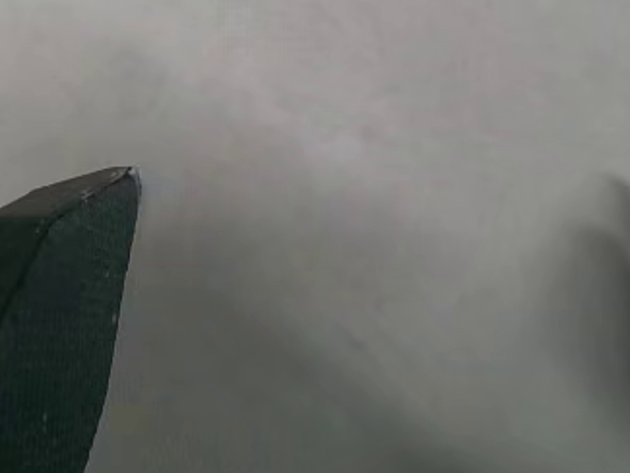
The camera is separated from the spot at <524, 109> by 0.118m.
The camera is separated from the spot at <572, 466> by 0.097m.
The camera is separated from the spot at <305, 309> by 0.104m.
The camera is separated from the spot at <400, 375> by 0.102m.
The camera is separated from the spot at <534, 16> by 0.125m.
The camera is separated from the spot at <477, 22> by 0.124m.
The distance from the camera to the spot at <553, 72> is 0.120m.
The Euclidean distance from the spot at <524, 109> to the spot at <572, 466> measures 0.052m.
